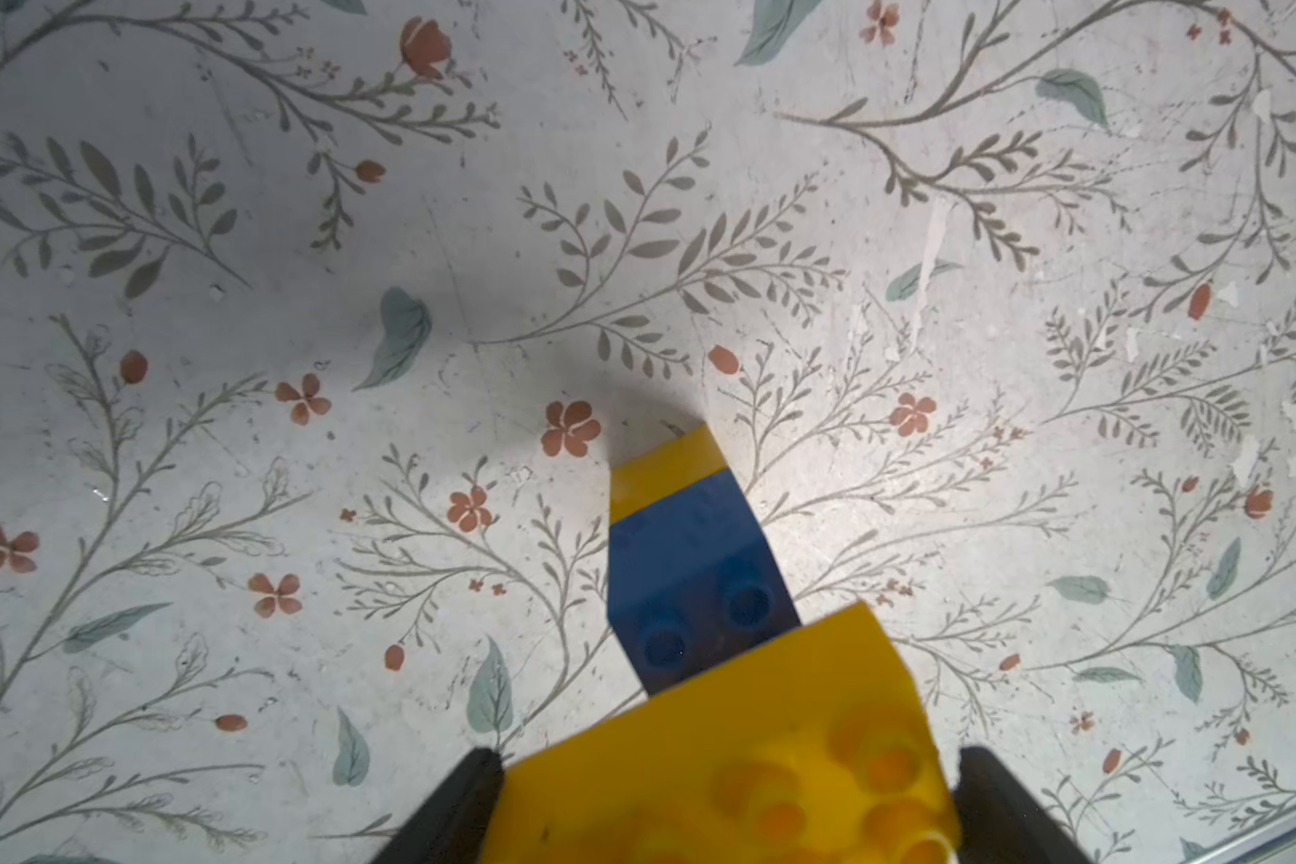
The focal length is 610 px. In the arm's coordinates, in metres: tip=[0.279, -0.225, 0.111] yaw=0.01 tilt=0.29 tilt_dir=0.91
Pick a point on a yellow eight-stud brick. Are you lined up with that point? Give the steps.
Yellow eight-stud brick: at (728, 812)
Spot straight below the gripper: (722, 778)
Offset right in the picture ≈ -0.002 m
Offset up in the picture ≈ 0.006 m (measured in the arm's xy plane; from this camera angle, the point appears below the landing spot)
Picture right, in the arm's axes = (cos(yaw), sin(yaw)) = (cos(0.01), sin(0.01)) = (1.000, 0.010)
Picture up, in the arm's axes = (-sin(yaw), cos(yaw)) = (-0.010, 1.000)
Move = offset right × picture right + offset up × picture up = -0.002 × (1.000, 0.010) + 0.006 × (-0.010, 1.000) = (-0.002, 0.006) m
Goal = tip + move = (0.279, -0.225) + (-0.002, 0.006) = (0.277, -0.219) m
Length of the move = √((-0.002)² + 0.006²) = 0.006 m
Lined up (within 0.02 m)? 0.006 < 0.02, so yes
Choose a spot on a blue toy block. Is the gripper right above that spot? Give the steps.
Blue toy block: at (692, 569)
Spot straight below the gripper: (722, 778)
Offset right in the picture ≈ -0.001 m
Offset up in the picture ≈ 0.022 m
Picture right, in the arm's axes = (cos(yaw), sin(yaw)) = (cos(0.01), sin(0.01)) = (1.000, 0.010)
Picture up, in the arm's axes = (-sin(yaw), cos(yaw)) = (-0.010, 1.000)
Move = offset right × picture right + offset up × picture up = -0.001 × (1.000, 0.010) + 0.022 × (-0.010, 1.000) = (-0.001, 0.022) m
Goal = tip + move = (0.279, -0.225) + (-0.001, 0.022) = (0.278, -0.203) m
Length of the move = √((-0.001)² + 0.022²) = 0.022 m
Lined up (within 0.02 m)? 0.022 ≥ 0.02, so no
